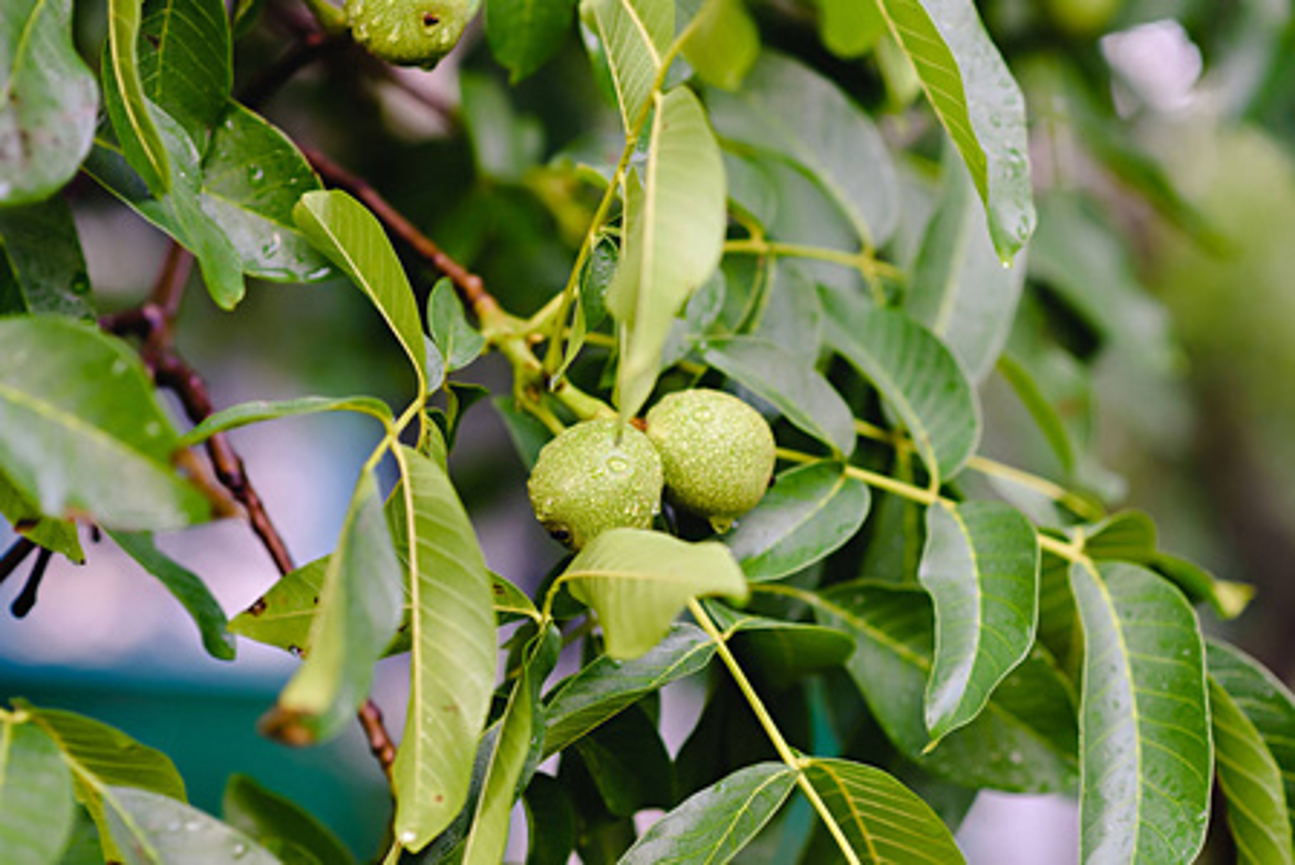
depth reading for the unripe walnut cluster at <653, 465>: 54.1 centimeters
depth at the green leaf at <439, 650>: 47.5 centimeters
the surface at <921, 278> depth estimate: 71.0 centimeters
